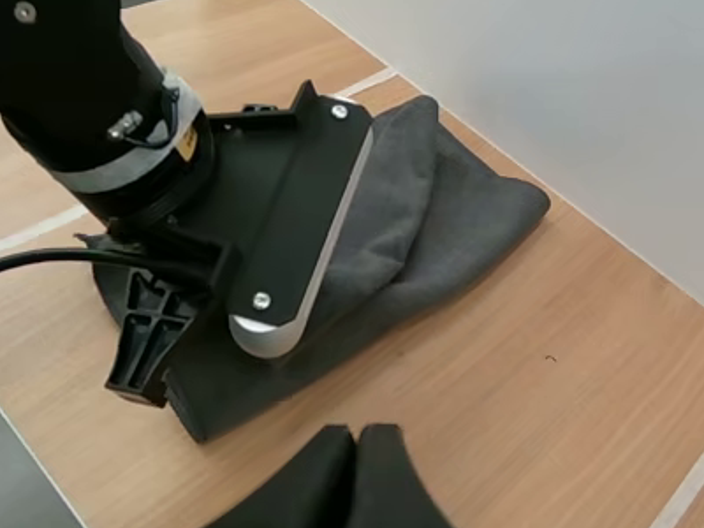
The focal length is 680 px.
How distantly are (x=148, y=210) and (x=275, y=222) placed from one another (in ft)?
0.162

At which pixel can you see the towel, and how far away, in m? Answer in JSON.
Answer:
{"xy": [442, 212], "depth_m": 0.573}

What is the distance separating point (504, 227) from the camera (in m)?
0.551

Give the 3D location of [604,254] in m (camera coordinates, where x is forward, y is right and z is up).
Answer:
(0.563, 0.216, 0.008)

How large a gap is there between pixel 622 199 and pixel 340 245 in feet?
0.785

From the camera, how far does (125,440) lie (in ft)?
1.383

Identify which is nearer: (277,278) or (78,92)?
(78,92)

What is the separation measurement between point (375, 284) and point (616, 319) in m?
0.194

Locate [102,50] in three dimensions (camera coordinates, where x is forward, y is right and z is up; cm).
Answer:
(23.5, -8.1, 7.0)

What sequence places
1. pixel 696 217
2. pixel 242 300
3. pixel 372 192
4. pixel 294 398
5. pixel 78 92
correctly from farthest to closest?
pixel 372 192, pixel 696 217, pixel 294 398, pixel 242 300, pixel 78 92

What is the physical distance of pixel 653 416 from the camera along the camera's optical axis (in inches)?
18.34

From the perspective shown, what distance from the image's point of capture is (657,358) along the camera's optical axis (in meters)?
0.500

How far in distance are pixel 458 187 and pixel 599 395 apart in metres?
0.219

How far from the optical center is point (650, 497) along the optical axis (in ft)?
1.401

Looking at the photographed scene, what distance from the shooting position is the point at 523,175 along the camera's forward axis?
24.26 inches

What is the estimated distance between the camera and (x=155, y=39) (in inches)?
26.65

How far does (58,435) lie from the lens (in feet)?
1.380

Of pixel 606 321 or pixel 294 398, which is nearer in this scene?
pixel 294 398
